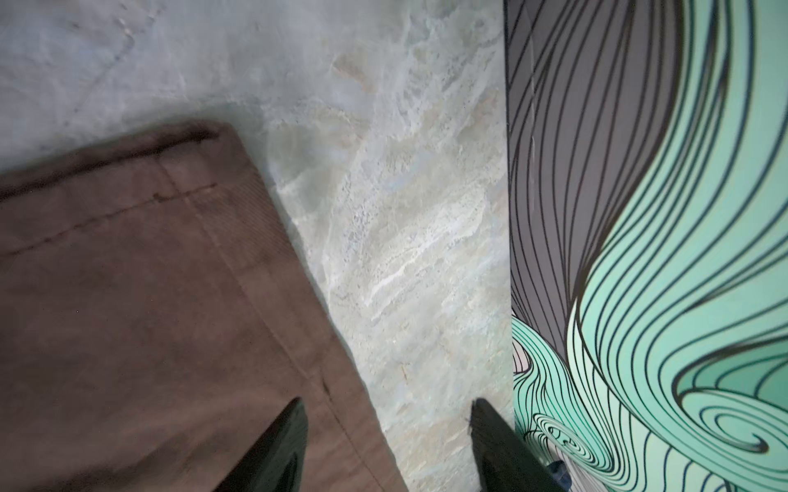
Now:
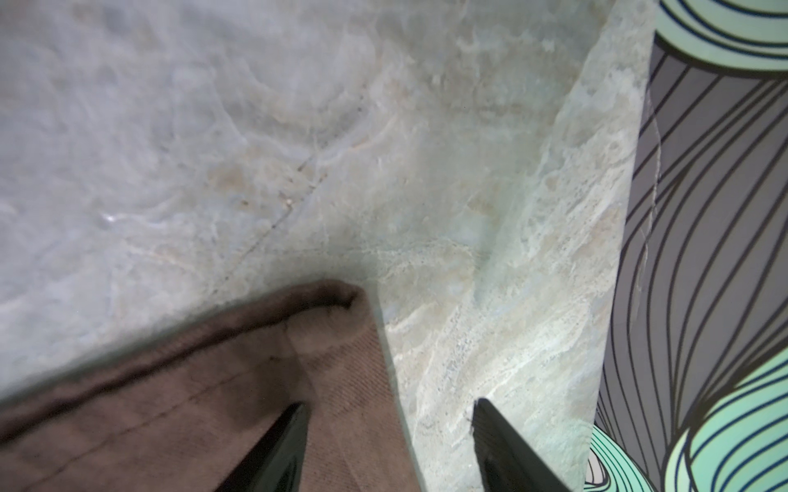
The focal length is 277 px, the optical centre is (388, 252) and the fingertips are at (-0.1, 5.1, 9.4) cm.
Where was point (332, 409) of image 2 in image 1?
[235, 262]
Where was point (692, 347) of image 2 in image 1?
[572, 223]
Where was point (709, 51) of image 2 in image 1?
out of view
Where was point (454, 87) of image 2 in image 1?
out of view
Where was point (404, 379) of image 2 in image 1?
[306, 246]
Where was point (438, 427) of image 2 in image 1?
[353, 299]
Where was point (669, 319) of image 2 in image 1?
[555, 202]
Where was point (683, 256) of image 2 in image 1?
[558, 139]
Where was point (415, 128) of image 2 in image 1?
out of view
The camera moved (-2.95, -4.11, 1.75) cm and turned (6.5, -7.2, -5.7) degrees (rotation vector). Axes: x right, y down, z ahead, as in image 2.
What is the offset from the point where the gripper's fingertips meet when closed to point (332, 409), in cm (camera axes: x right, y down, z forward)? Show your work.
In image 1: (235, 262)
Lens distortion: small
Without the rotation = (235, 262) rotated by (-6.5, 7.2, 5.7) degrees = (275, 279)
Shift in y = 279 - 409 = -130 px
Pixels from centre = 279 - 252 = 27 px
Depth = (focal length * move down - pixels from centre * move ahead) / shift = (277 * (-4.11) - 27 * 1.75) / (-130) = (-1138.47 - 47.25) / (-130) = -1185.72 / (-130) = 9.1 cm
Right of the camera: about -1.8 cm
Down from the camera: about 4.8 cm
Offset = (right, down, depth) - fingertips = (-1.8, 4.8, 9.1) - (-0.1, 5.1, 9.4) = (-1.7, -0.3, -0.3) cm
Between the fingers? yes
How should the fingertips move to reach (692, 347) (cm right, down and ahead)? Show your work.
In image 1: (572, 223)
Lens distortion: small, but non-square pixels can throw off triangulation
Depth by eye: about 18.6 cm
Right of the camera: about 20.6 cm
Down from the camera: about 6.0 cm
Offset = (right, down, depth) - fingertips = (20.6, 6.0, 18.6) - (-0.1, 5.1, 9.4) = (20.7, 0.9, 9.2) cm
Between the fingers? no
